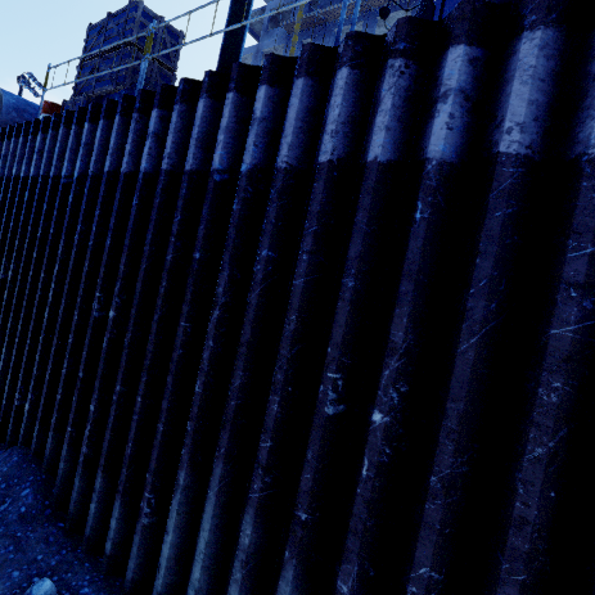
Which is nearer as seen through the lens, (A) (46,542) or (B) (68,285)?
(A) (46,542)

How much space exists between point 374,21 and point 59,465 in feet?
120

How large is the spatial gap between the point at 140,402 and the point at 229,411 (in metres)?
1.50

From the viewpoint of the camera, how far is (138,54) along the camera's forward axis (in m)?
8.13

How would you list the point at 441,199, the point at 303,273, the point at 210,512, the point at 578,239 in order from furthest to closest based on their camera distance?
the point at 210,512 > the point at 303,273 > the point at 441,199 > the point at 578,239

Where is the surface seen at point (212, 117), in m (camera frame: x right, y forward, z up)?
(-1.05, 4.91, 2.20)

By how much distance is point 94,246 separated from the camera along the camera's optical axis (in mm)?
6071

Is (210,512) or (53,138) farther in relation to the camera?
(53,138)

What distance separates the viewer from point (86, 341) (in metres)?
5.82

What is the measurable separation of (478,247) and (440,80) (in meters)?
1.39

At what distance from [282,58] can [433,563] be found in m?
4.70

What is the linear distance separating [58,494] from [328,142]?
6.05 m

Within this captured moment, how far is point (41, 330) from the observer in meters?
6.71

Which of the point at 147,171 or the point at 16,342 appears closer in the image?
the point at 147,171

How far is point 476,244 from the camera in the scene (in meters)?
2.98

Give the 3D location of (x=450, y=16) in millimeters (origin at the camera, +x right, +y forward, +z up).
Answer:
(1204, 3309, 2241)

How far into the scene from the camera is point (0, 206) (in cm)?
867

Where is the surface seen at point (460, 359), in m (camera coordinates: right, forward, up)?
(1.11, 2.92, -0.42)

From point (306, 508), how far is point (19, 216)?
820cm

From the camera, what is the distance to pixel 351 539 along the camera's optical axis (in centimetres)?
322

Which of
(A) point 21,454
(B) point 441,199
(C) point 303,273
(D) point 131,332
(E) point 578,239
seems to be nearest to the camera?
(E) point 578,239

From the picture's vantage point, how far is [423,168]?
10.6 ft

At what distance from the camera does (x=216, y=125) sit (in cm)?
492
